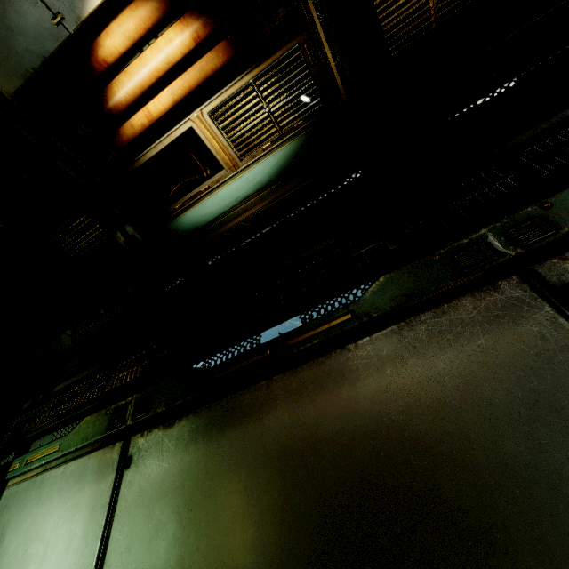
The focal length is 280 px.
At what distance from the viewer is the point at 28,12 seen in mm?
2703

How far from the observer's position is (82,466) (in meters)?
2.90

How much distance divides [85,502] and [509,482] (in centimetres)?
331

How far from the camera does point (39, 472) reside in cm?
320

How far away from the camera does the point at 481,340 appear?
1.73 m

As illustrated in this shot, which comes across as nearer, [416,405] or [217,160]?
[416,405]

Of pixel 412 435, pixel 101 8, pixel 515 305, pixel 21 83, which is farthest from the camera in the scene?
pixel 21 83

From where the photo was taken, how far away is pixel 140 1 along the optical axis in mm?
2812

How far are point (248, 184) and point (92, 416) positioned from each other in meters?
3.30

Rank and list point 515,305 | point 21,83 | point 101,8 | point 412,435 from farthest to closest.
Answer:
point 21,83
point 101,8
point 515,305
point 412,435

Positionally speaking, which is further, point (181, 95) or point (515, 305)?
point (181, 95)

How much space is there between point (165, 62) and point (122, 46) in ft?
1.42

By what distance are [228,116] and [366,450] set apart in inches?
154

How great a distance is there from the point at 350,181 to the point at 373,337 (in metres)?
1.81

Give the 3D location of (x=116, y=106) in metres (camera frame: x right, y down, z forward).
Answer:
(-2.00, -2.11, 3.37)

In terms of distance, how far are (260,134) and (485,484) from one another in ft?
13.5

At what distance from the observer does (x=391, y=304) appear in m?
2.12

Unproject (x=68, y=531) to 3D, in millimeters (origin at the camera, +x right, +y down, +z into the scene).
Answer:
(-1913, 2180, 2514)

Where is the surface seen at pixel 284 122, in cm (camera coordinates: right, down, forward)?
(-1, -211, 370)

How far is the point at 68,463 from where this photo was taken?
304cm

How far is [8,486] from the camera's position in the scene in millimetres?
3350

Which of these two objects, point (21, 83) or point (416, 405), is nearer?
point (416, 405)

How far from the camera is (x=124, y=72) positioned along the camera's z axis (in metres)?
3.21
